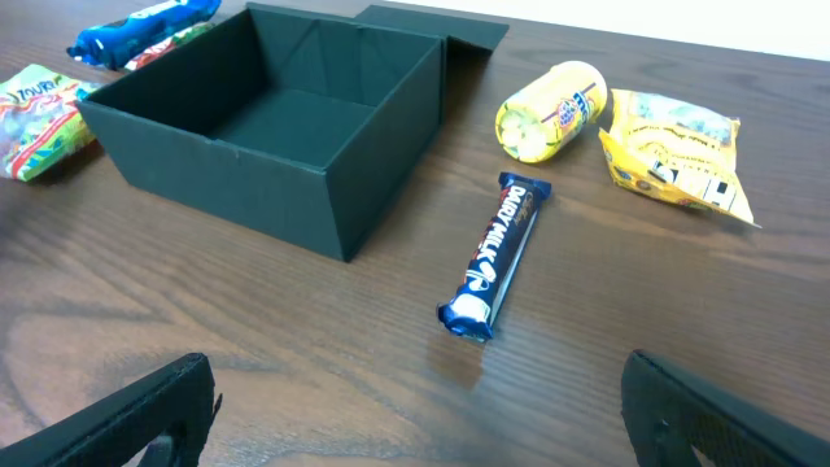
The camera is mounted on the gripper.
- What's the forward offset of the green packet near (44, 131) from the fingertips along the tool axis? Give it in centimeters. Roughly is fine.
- Still 28 centimeters.
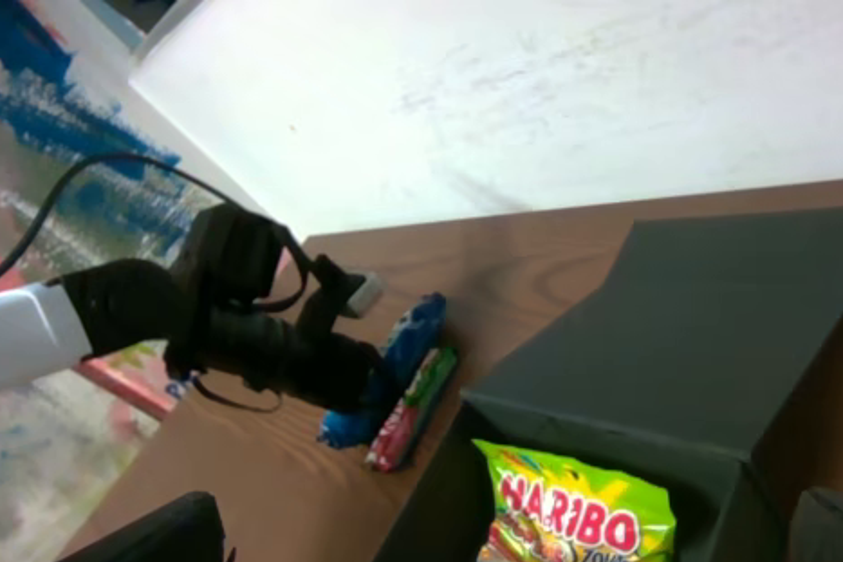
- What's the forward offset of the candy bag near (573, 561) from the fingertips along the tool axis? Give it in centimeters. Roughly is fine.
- Still 19 centimeters.
